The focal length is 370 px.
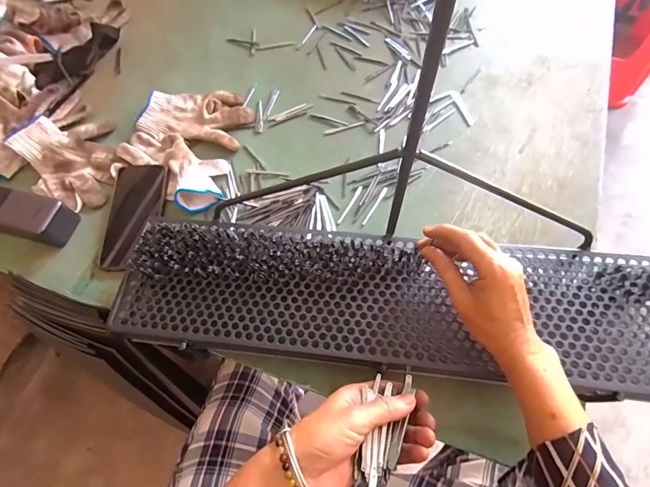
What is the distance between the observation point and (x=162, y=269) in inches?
17.00

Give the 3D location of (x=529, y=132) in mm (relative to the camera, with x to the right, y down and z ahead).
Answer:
(311, -169, 566)

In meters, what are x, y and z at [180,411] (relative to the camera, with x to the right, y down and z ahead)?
(-0.197, 0.230, 0.507)

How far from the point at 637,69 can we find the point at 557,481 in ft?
4.947

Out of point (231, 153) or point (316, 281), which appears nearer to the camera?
point (316, 281)

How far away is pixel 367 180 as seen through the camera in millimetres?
545

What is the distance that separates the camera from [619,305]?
0.382m

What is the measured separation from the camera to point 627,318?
14.81 inches

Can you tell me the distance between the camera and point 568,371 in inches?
14.18

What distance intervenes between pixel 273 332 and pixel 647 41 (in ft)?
4.994

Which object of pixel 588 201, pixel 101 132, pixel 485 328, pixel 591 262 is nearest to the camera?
pixel 485 328

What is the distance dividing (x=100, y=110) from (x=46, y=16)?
0.740 feet

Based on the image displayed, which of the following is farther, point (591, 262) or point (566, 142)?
point (566, 142)

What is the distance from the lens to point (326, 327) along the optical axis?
39.2 cm

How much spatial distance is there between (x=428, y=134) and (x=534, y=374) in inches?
15.36

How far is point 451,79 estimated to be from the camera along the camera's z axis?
62.4 cm

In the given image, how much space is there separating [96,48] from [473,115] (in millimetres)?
656

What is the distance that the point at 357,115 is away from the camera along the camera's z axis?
23.47 inches

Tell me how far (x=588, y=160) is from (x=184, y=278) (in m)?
0.578

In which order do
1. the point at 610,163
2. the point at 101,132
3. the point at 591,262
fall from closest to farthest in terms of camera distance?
the point at 591,262, the point at 101,132, the point at 610,163

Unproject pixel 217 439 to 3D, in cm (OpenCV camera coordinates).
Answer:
(-13.3, 24.4, 46.2)

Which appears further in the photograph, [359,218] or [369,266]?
[359,218]

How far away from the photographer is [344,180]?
1.796ft
